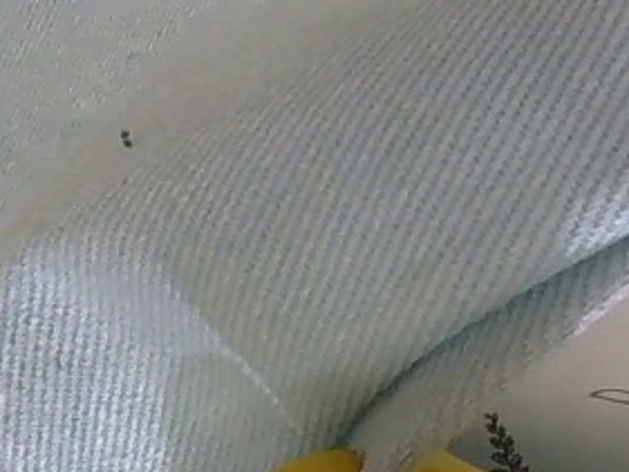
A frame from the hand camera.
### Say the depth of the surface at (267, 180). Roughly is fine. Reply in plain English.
Seen from the camera, the surface at (267, 180) lies at a depth of 110 millimeters.

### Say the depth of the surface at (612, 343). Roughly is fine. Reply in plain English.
Seen from the camera, the surface at (612, 343) lies at a depth of 149 millimeters.

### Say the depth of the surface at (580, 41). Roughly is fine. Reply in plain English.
Seen from the camera, the surface at (580, 41) lies at a depth of 100 millimeters.

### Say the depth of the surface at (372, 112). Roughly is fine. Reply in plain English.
Seen from the camera, the surface at (372, 112) lies at a depth of 107 millimeters.

